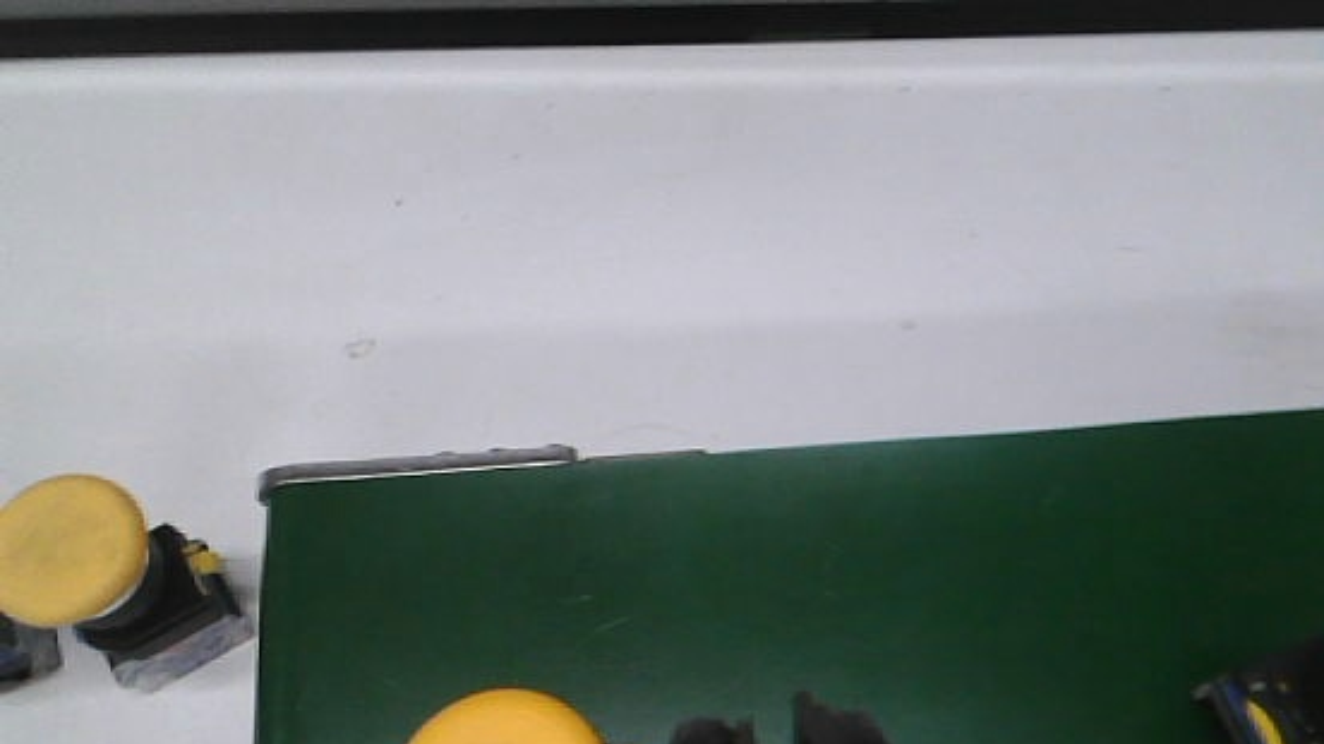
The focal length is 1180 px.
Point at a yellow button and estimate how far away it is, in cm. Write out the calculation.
Position in the image: (73, 534)
Edge pixels: (74, 476), (74, 622)
Apparent size = 622 - 476 = 146 px
Actual size ≈ 3.6 cm
Distance = focal length · actual size / apparent size = 1180 · 3.6 / 146 = 29.1 cm
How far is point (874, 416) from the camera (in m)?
0.385
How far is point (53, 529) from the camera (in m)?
0.284
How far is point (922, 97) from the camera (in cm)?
42.7
